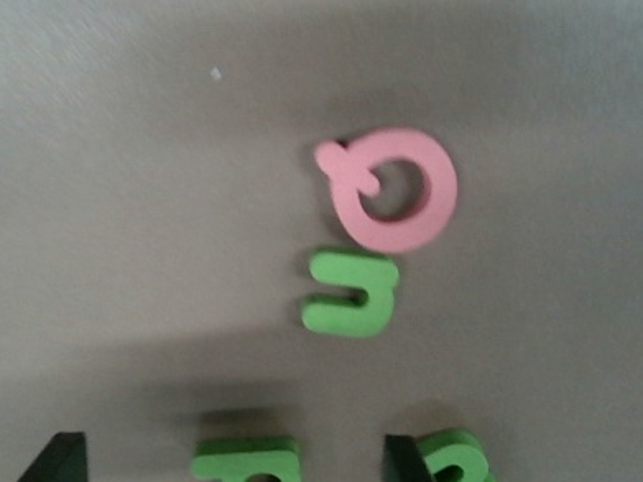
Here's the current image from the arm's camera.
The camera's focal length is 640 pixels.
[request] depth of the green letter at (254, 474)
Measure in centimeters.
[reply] 19.5
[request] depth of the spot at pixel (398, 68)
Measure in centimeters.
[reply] 16.7
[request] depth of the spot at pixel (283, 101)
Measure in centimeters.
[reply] 16.7
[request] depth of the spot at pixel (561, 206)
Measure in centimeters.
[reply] 18.1
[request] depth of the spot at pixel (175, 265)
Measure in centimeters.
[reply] 17.7
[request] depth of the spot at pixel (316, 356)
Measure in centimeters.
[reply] 18.8
